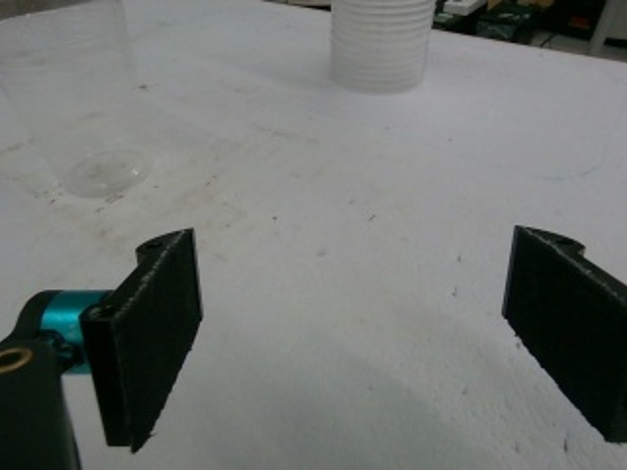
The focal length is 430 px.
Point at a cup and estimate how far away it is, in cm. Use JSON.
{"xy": [51, 44], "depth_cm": 16.3}
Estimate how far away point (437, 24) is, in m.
1.391
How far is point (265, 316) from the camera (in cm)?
15.4
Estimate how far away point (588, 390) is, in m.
0.074
